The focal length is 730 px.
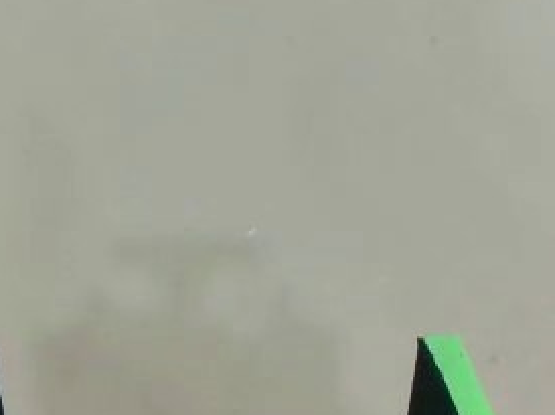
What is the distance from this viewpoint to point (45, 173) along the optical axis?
39.7cm

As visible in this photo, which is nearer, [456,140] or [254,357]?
[254,357]

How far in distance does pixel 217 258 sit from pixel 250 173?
0.167 ft

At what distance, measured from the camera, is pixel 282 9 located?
0.426 m

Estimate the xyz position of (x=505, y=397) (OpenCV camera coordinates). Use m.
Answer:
(0.136, 0.114, 0.418)

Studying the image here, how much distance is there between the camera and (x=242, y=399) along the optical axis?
0.398 meters

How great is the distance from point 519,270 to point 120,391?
9.49 inches

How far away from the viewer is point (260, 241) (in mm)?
409

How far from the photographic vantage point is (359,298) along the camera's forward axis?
1.354ft

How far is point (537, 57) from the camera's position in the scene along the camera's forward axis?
0.445m

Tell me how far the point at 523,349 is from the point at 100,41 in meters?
0.309

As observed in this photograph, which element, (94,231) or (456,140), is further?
(456,140)

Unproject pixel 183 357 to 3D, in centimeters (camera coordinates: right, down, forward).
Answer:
(-5.1, 8.2, 39.6)

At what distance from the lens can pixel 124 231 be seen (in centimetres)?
39.9

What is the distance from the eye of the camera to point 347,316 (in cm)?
41.1

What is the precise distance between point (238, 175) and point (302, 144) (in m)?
0.041

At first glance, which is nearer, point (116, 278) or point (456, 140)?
point (116, 278)

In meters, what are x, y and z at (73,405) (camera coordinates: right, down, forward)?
(-0.110, 0.110, 0.386)

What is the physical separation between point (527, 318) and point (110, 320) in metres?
0.243

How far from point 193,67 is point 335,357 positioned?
0.598ft

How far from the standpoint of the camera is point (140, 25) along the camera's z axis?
413mm
